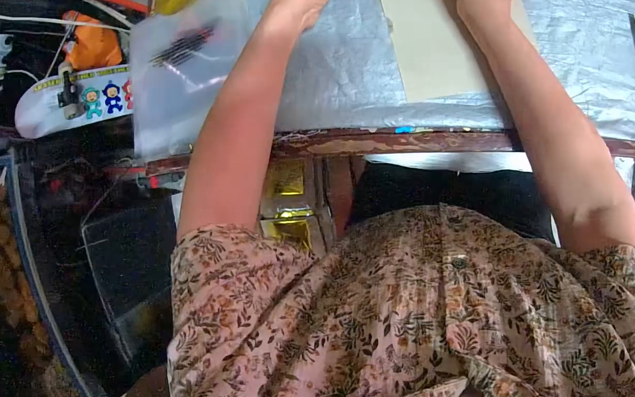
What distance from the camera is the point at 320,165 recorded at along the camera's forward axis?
3.024 feet

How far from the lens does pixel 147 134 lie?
43.9 centimetres

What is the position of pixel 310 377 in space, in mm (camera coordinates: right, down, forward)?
(-9, 120, 194)

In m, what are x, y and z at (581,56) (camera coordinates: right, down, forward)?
(0.296, -0.177, 0.254)

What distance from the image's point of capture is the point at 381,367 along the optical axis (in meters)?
0.185

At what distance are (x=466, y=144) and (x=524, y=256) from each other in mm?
136

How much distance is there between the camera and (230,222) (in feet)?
0.978

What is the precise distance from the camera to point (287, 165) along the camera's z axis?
98.1 cm

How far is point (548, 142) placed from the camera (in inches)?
9.12

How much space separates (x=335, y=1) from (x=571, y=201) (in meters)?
0.344

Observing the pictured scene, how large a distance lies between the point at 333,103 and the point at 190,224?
0.205m

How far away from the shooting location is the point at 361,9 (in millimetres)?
335

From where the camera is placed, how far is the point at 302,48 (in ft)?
1.211

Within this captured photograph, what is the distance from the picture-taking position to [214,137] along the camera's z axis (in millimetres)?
282

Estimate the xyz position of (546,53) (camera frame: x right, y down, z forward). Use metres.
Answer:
(0.251, -0.174, 0.271)
